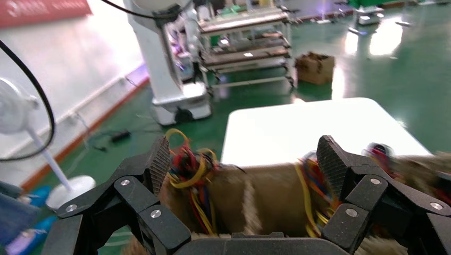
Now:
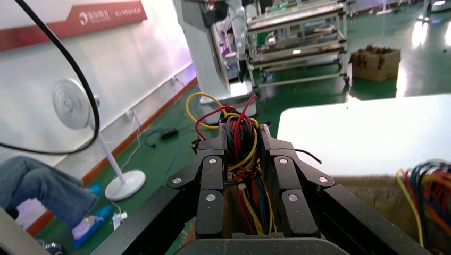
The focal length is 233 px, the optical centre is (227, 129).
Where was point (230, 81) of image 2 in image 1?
[183, 82]
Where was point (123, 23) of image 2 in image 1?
[64, 17]
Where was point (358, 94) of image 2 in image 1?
[301, 95]
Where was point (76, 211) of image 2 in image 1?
[12, 226]
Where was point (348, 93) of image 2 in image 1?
[293, 94]
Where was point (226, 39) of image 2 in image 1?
[179, 39]
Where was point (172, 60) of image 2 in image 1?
[122, 59]
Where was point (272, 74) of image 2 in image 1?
[225, 75]
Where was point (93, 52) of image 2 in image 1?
[27, 48]
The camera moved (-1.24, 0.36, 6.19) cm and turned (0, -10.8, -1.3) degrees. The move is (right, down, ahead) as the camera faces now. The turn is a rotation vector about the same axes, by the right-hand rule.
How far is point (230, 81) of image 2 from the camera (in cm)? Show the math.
Match in image 1: (183, 82)
Lens distortion: small
With the camera's turn undone = (183, 82) rotated by (0, 10.8, 1.3) degrees = (228, 82)
Shift in x = 228 − 230 = -2 px, too small to triangulate
Estimated depth ≈ 411.0 cm
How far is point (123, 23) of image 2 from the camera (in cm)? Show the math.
Match in image 1: (64, 17)
Lens distortion: small
With the camera's turn undone = (64, 17) rotated by (0, 10.8, 1.3) degrees = (125, 25)
Shift in x = 125 − 123 = 2 px, too small to triangulate
Estimated depth ≈ 277.5 cm
